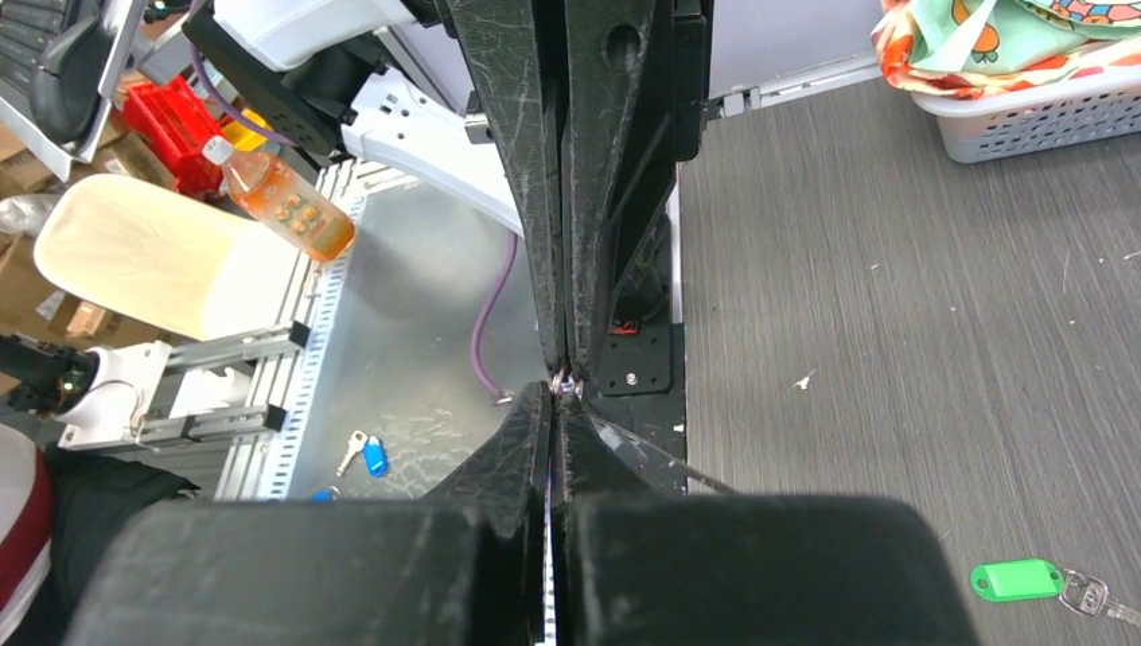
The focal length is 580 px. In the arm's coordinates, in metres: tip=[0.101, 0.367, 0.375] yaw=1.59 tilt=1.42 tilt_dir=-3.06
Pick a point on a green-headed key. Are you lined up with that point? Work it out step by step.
Green-headed key: pixel (1024, 579)
Spot straight below the gripper: (741, 579)
Offset right in the image ~ 0.176 m
Offset up in the image ~ -0.011 m
Image right, in the arm's axes = (cos(yaw), sin(yaw)) = (cos(1.59), sin(1.59)) = (-0.019, 1.000)
Image up, in the arm's axes = (-sin(yaw), cos(yaw)) = (-1.000, -0.019)
Move = offset right * image right + offset up * image up = 0.176 * (-0.019, 1.000) + (-0.011) * (-1.000, -0.019) = (0.008, 0.176) m
Target = tip + move = (0.101, 0.367) + (0.008, 0.176) = (0.109, 0.543) m
Length of the move = sqrt(0.008**2 + 0.176**2) = 0.176 m
Lined up (within 0.02 m)? 0.176 >= 0.02, so no
